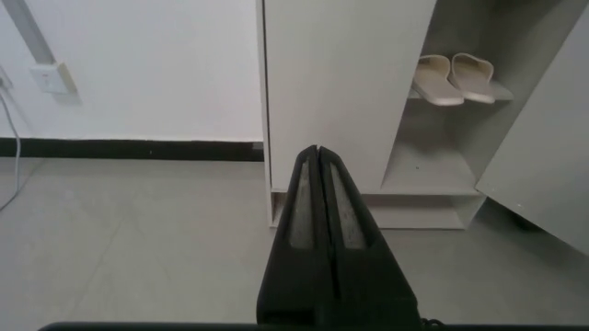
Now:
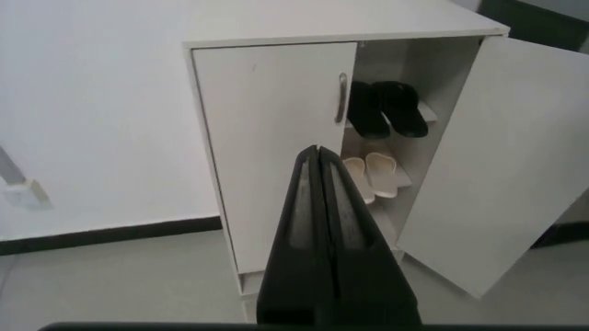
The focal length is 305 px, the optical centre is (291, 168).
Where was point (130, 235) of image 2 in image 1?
[157, 153]
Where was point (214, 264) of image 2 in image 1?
[244, 193]
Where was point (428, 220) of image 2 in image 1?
[537, 140]
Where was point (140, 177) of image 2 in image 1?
[174, 75]
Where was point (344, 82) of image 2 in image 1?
out of view
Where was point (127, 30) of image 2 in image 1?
out of view
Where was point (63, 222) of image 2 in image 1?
[90, 124]
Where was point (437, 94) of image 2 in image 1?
out of view
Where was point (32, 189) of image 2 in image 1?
[60, 73]
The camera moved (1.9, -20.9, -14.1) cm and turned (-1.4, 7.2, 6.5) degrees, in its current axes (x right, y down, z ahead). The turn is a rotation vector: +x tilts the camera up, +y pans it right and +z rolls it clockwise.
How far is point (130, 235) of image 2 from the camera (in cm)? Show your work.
In image 1: (157, 153)
Lens distortion: small
Corrected for the turn = (157, 153) rotated by (1.4, -7.2, -6.5) degrees = (107, 163)
Shift in y = 163 − 235 = -72 px
Pixels from centre = 163 − 168 = -5 px
Depth = (focal length × move down − pixels from centre × move ahead) / shift = (305 × (-20.9) − (-5) × (-14.1)) / (-72) = (-6374.5 − 70.5) / (-72) = -6445 / (-72) = 89.5 cm
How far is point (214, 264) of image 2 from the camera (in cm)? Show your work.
In image 1: (244, 193)
Lens distortion: small
Corrected for the turn = (244, 193) rotated by (1.4, -7.2, -6.5) degrees = (207, 194)
Shift in y = 194 − 264 = -70 px
Pixels from centre = 194 − 168 = 26 px
Depth = (focal length × move down − pixels from centre × move ahead) / shift = (305 × (-20.9) − 26 × (-14.1)) / (-70) = (-6374.5 − (-366.6)) / (-70) = -6007.9 / (-70) = 85.8 cm
